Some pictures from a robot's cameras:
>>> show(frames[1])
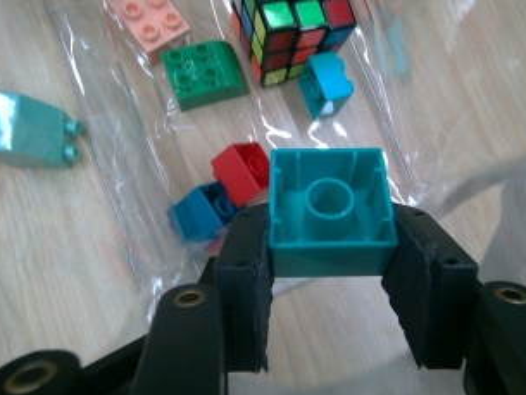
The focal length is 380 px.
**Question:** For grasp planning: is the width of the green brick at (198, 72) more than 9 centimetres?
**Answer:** No

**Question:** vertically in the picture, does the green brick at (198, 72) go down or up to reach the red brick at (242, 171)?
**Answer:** down

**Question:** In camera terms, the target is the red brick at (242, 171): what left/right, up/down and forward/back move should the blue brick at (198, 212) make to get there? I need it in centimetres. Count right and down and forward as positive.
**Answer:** [2.3, -2.3, 0.4]

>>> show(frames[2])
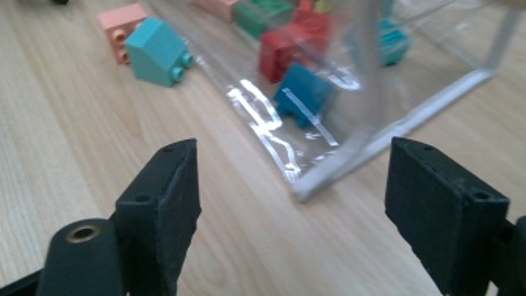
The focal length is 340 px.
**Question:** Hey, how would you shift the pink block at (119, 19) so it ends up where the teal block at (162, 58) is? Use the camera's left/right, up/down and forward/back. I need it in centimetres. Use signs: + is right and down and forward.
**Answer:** [3.2, 2.9, -0.7]

